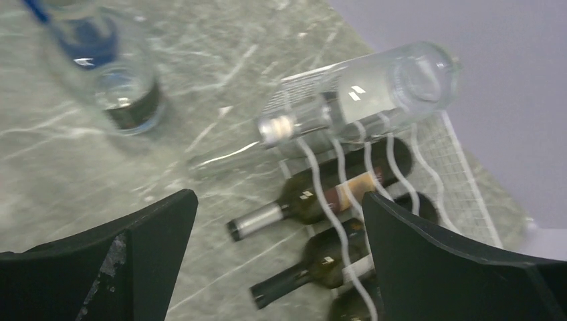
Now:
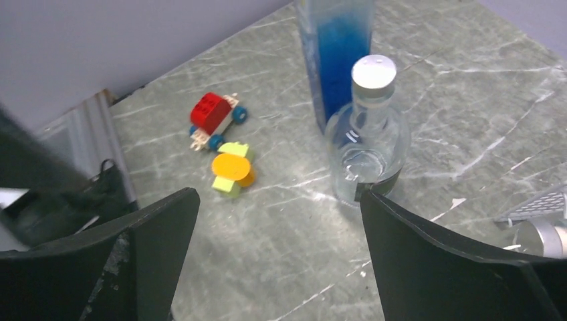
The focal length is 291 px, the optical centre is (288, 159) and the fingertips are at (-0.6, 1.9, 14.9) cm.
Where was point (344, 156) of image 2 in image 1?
[90, 83]
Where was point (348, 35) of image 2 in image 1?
out of view
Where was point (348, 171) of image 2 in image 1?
[102, 99]
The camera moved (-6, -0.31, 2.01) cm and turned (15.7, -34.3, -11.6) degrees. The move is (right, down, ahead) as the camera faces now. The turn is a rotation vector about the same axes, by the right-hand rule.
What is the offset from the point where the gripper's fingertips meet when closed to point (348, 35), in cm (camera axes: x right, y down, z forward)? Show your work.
In image 1: out of view, so can't triangulate
Depth ≈ 27.6 cm
Right of the camera = (x − centre x) × depth ÷ focal length = (348 − 288) × 27.6 ÷ 291 = 5.7 cm
Down from the camera = (y − centre y) × depth ÷ focal length = (35 − 159) × 27.6 ÷ 291 = -11.8 cm
From the fingertips = (right, down, depth) − fingertips = (5.7, -11.8, 27.6) − (-0.6, 1.9, 14.9) = (6.3, -13.7, 12.7) cm
Between the fingers? no
